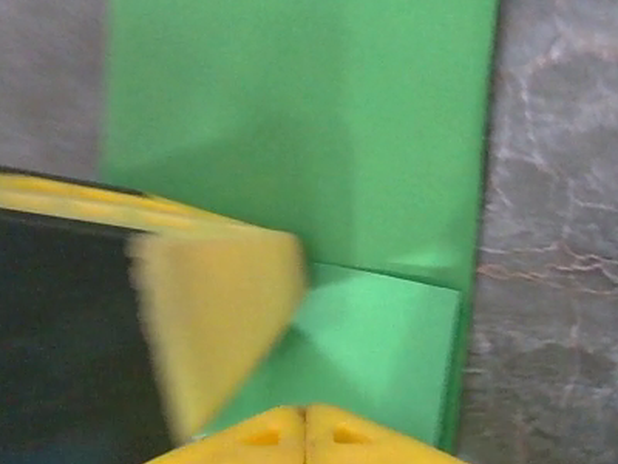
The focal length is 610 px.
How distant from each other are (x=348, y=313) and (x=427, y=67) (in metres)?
0.051

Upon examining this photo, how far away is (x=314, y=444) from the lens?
0.256 feet

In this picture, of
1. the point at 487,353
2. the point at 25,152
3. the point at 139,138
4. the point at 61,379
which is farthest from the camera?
the point at 25,152

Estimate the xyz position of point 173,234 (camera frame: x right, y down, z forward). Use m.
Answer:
(-0.021, 0.000, 0.096)

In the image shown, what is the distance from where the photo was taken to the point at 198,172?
144mm

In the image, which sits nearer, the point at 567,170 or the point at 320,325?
the point at 567,170

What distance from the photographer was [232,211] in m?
0.139

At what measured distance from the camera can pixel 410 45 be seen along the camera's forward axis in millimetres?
119

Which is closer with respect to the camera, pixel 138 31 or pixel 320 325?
pixel 320 325

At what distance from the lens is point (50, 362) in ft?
0.290

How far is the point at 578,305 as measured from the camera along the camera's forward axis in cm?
10.3

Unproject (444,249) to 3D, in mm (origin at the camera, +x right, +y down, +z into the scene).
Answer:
(26, 3, 114)

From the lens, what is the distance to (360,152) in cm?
12.3

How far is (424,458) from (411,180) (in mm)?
58

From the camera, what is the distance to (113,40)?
0.160 m

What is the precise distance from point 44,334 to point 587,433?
88mm

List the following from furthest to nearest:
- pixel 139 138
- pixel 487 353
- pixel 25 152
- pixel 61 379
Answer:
pixel 25 152
pixel 139 138
pixel 487 353
pixel 61 379

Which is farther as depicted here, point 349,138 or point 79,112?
point 79,112

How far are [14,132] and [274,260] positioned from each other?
0.112 metres

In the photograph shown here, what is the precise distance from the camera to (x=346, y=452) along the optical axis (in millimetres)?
76

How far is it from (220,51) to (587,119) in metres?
0.083

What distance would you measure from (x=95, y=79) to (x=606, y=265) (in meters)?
0.134

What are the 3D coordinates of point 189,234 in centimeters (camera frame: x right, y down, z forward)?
(-1.9, 0.0, 9.8)
